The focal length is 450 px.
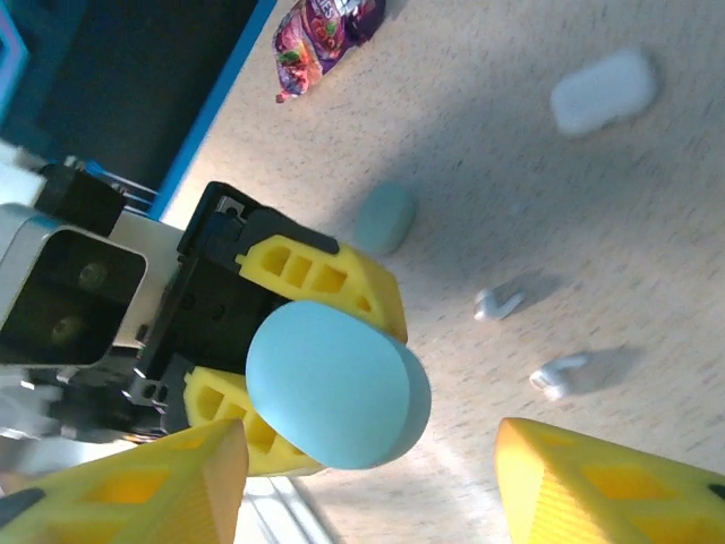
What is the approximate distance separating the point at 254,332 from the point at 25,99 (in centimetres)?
53.6

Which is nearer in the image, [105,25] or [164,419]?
[164,419]

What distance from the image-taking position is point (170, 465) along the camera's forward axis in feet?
0.230

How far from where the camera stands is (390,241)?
1.168ft

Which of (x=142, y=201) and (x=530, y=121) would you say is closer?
(x=530, y=121)

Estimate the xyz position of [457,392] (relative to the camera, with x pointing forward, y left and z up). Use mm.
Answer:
(312, -66, -82)

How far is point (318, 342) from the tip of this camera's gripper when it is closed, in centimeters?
4.3

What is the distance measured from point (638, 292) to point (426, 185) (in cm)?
17.8

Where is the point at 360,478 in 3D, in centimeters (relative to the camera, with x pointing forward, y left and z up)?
(34.2, 0.3, -15.6)

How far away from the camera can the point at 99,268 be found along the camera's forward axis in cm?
13.5

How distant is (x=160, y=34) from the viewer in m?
0.579

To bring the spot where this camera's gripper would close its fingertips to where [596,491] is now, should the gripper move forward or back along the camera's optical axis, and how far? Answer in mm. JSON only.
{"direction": "back", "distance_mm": 31}

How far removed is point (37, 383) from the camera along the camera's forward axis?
0.351m

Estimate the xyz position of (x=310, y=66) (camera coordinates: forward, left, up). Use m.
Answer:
(0.461, 0.055, 0.219)

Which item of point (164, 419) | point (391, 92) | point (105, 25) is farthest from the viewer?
point (105, 25)

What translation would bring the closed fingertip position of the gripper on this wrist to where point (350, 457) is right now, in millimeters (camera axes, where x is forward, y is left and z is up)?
(27, 5, -14)

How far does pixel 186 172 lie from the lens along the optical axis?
623mm

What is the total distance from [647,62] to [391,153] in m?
0.200

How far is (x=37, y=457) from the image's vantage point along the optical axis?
57.9cm

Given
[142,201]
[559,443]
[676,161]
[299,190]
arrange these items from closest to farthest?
1. [559,443]
2. [676,161]
3. [299,190]
4. [142,201]

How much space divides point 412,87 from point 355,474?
13.24 inches

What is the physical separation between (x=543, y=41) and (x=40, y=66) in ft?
1.818

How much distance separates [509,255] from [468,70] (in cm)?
17.0

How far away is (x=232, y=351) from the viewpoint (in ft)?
0.633

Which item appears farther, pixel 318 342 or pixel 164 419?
pixel 164 419

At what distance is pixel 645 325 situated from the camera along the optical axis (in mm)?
254

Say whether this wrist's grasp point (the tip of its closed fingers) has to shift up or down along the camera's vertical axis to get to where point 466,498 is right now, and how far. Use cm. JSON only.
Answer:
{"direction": "down", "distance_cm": 11.2}
